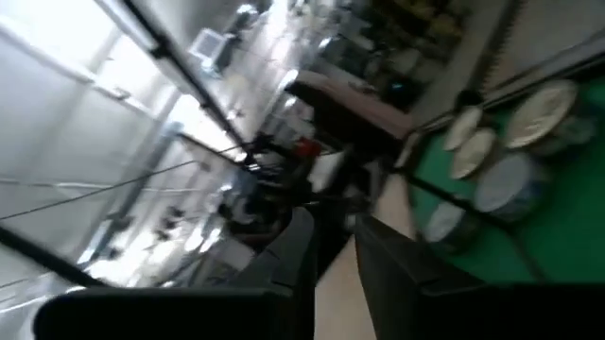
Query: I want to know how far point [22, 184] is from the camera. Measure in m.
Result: 2.738
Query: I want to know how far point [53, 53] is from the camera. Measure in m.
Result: 2.403
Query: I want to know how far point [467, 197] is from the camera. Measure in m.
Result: 0.479
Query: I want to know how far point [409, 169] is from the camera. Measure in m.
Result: 0.805
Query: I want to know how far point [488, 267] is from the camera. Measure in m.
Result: 0.363
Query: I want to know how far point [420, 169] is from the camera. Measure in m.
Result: 0.743
